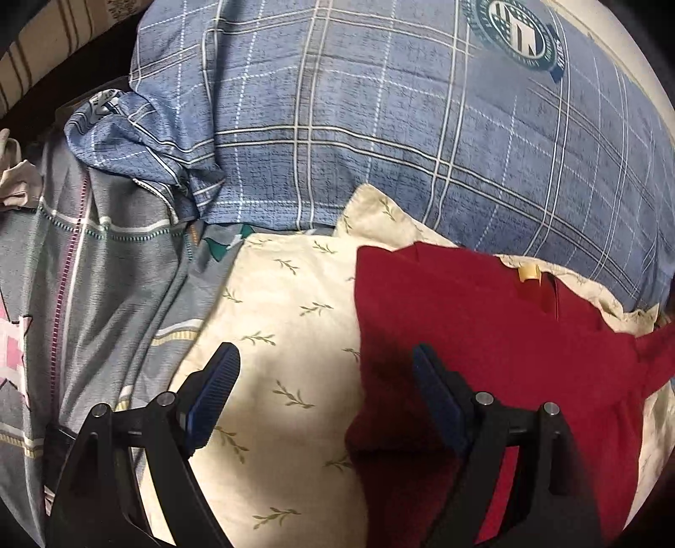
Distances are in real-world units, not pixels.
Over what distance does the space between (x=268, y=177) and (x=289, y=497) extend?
287mm

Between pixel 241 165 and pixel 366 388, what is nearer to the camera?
pixel 366 388

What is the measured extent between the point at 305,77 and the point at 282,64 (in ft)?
0.106

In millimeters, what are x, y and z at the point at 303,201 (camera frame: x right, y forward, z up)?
(-26, 283, 83)

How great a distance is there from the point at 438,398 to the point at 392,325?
8.0cm

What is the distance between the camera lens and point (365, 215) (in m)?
0.241

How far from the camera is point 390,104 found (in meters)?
0.208

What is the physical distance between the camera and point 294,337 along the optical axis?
0.595ft

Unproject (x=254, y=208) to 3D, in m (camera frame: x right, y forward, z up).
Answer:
(-0.085, 0.291, 0.079)

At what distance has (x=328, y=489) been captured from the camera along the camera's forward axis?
0.367 ft

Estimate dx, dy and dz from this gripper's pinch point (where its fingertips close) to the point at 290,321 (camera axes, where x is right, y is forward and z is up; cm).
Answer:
(-2.7, 6.1, 0.0)

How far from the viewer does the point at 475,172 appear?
221mm

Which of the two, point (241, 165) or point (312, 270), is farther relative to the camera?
point (241, 165)

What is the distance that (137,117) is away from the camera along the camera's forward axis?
7.90 inches

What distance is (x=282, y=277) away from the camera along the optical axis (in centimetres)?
22.2

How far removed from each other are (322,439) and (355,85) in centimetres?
29.5

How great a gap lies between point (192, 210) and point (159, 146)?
90 mm

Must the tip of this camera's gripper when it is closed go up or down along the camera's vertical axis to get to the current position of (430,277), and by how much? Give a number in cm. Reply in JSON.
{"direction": "up", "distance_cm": 3.3}

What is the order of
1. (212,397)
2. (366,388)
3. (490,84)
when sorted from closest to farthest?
(212,397)
(366,388)
(490,84)

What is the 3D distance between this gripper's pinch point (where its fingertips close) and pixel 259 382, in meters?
0.059

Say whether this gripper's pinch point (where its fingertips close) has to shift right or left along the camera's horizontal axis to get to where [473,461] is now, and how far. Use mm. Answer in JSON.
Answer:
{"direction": "right", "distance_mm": 37}

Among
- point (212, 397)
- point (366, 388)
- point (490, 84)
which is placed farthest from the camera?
point (490, 84)

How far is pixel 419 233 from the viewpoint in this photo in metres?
0.253

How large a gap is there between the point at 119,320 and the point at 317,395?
0.581ft

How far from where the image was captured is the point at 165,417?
0.060 meters

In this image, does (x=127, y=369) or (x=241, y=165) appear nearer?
(x=127, y=369)

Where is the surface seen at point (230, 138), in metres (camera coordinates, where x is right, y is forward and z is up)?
(-0.106, 0.246, 0.152)
